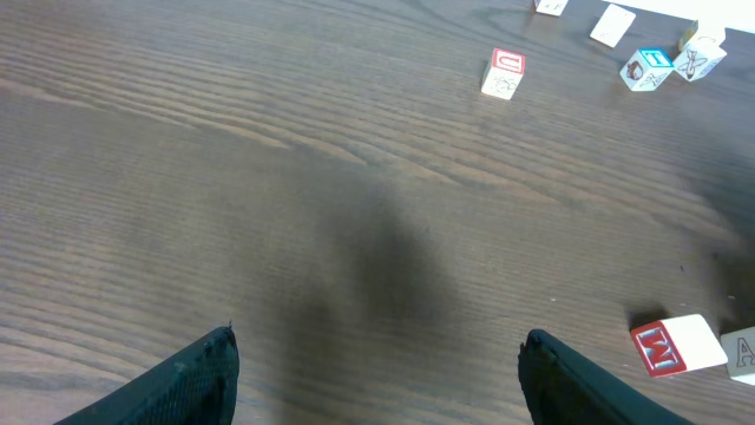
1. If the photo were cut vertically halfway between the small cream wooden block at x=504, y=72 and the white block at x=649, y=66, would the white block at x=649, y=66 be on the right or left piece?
right
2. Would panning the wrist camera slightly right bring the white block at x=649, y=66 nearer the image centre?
yes
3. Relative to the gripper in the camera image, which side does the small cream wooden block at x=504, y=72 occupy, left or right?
right
